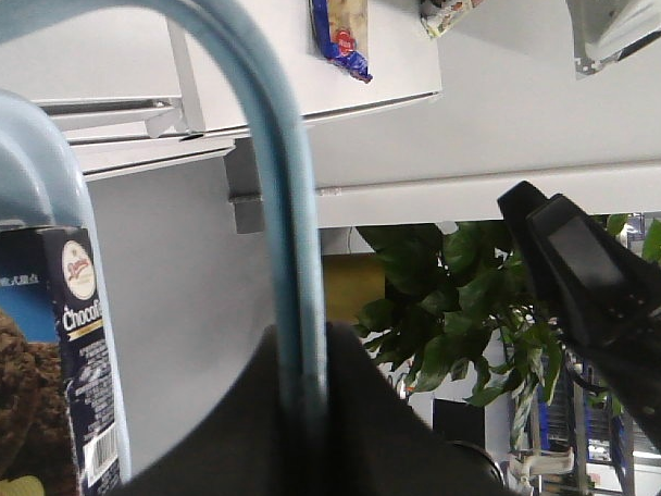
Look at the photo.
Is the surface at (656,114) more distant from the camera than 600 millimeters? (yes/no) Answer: yes
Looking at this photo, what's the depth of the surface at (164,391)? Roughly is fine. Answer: 1363 millimeters
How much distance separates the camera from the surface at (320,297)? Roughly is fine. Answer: 93 millimeters
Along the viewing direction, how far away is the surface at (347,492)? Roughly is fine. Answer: 68 millimeters
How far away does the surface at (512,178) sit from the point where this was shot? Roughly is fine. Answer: 1253 millimeters
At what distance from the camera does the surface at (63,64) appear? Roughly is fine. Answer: 314 millimeters
